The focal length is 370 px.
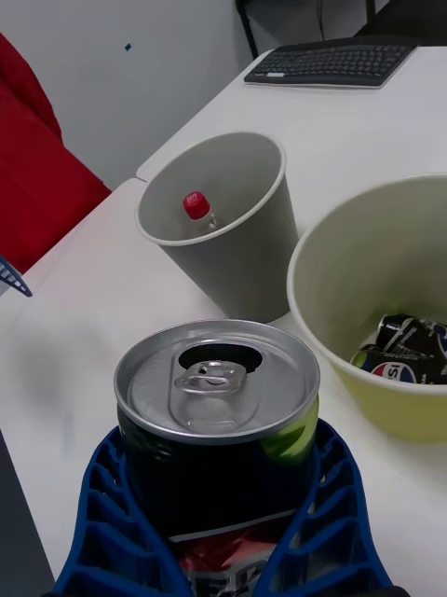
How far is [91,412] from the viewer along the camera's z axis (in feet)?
1.993

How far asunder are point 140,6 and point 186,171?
5.342 ft

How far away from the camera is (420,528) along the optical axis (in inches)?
14.34

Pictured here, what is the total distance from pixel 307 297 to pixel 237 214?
0.277m

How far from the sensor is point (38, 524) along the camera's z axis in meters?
0.527

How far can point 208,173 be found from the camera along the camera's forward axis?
1.798 ft

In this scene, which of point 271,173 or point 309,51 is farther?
point 309,51

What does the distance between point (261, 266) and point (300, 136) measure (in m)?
0.495

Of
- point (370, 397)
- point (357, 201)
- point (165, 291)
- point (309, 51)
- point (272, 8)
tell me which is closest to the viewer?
point (370, 397)

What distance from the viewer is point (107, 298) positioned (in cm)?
76.5

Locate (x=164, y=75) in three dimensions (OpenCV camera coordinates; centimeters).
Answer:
(-28.3, -115.8, 185.6)

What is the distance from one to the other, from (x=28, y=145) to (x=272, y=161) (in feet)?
2.334

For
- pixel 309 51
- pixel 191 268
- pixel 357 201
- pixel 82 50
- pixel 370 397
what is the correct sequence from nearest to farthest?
pixel 370 397 < pixel 357 201 < pixel 191 268 < pixel 309 51 < pixel 82 50

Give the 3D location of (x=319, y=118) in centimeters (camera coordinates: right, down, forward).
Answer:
(22.8, -41.7, 82.7)

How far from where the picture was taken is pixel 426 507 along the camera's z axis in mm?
371

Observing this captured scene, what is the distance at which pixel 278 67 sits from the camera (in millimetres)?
1018

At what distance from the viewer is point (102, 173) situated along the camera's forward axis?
1900 millimetres

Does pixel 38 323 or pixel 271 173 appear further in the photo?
pixel 38 323

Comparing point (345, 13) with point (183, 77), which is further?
point (345, 13)

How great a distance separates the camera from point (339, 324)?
16.39 inches

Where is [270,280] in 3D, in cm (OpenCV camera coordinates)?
(6.9, -2.9, 49.9)

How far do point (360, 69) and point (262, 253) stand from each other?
26.87 inches

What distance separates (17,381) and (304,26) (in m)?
2.521
